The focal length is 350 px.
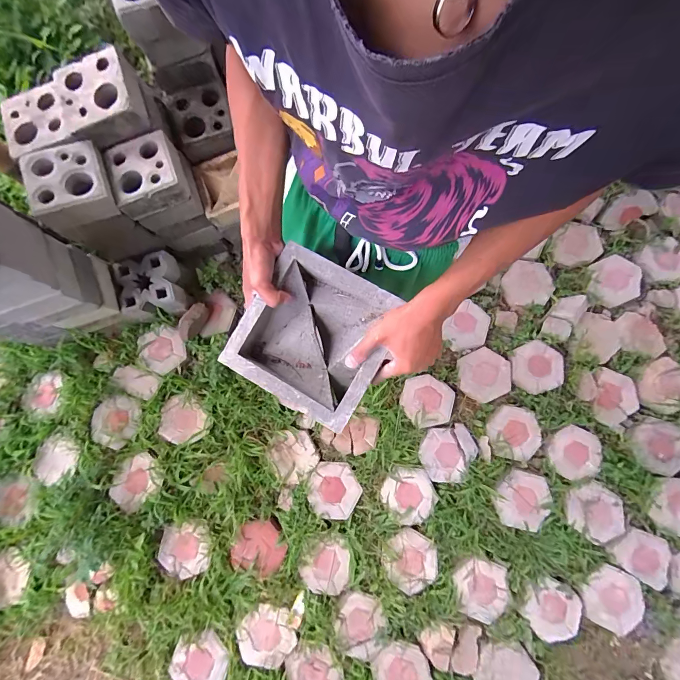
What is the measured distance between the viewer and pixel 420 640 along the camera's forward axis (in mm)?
1182

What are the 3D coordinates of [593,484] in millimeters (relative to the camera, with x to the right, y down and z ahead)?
(932, 532, 1284)

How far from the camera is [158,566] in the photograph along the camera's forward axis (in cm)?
124.0

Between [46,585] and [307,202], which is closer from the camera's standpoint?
[307,202]

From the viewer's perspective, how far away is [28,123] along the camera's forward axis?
1030mm

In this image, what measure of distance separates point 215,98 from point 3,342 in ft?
4.042

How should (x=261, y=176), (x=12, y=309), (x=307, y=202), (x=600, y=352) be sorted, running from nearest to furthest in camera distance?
1. (x=261, y=176)
2. (x=307, y=202)
3. (x=12, y=309)
4. (x=600, y=352)

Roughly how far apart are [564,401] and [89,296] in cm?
174.6

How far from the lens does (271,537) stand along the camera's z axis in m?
1.262

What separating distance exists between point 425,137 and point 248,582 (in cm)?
144.1

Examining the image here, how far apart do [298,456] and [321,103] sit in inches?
49.70

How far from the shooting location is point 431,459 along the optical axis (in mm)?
1314

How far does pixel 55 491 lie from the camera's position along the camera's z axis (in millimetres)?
1161

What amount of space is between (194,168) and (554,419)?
158.7 centimetres

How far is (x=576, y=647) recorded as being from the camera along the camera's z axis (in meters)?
1.211

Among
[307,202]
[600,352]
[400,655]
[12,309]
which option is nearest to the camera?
[307,202]

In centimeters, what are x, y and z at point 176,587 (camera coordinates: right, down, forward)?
(-57.3, 86.9, 122.5)

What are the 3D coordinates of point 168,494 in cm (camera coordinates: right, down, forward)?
(-62.1, 55.8, 126.2)

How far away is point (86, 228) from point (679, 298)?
217.6 cm

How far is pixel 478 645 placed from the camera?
1.189m

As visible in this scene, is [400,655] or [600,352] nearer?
[400,655]

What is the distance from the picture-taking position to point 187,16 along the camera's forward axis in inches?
12.28

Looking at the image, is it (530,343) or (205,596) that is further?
(530,343)
